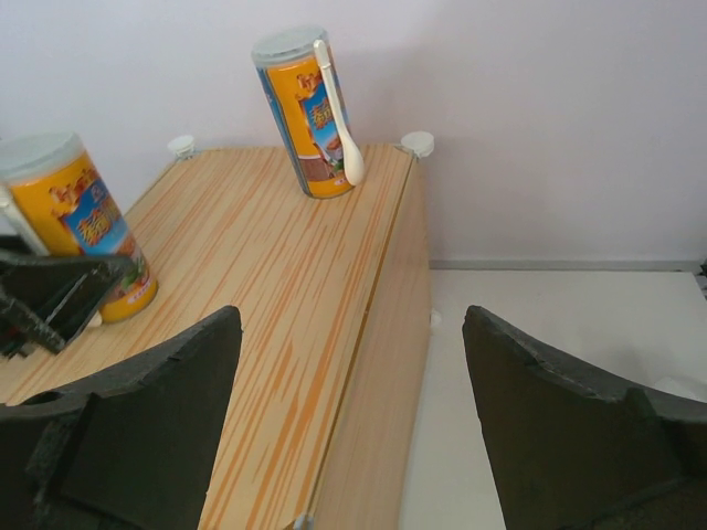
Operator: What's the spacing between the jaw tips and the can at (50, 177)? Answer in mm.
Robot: Around 252mm to the can at (50, 177).
